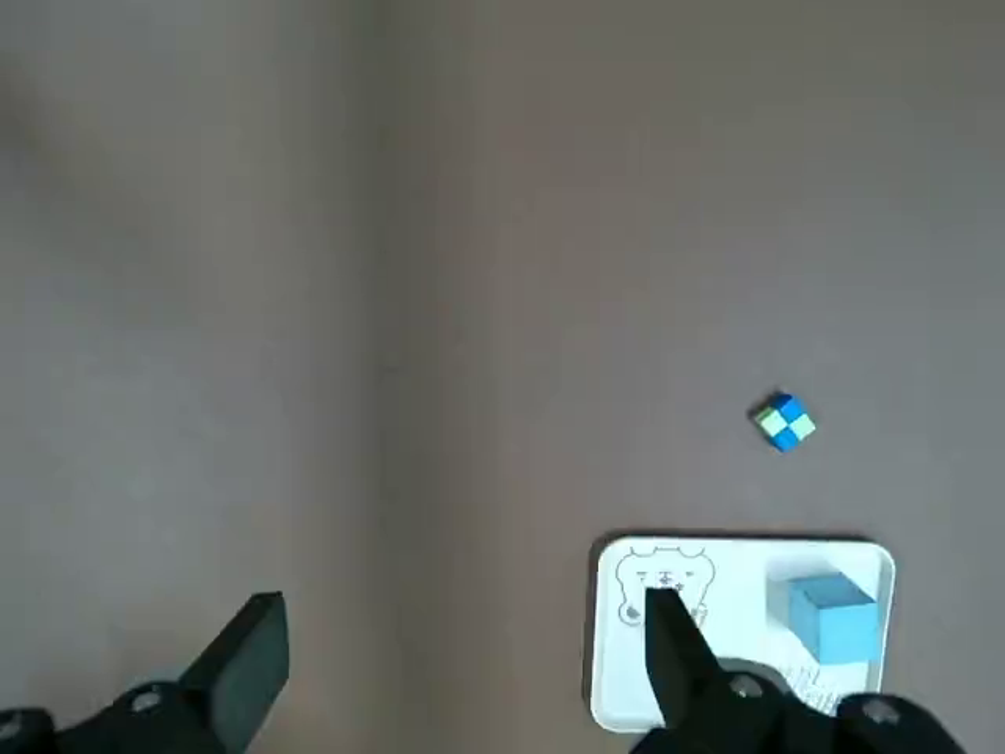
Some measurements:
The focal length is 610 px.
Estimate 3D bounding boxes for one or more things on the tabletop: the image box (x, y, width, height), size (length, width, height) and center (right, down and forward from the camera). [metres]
blue white checkered cube: [754, 393, 63, 59], [0.047, 0.044, 0.018], [0.276, 0.044, 0.596] m

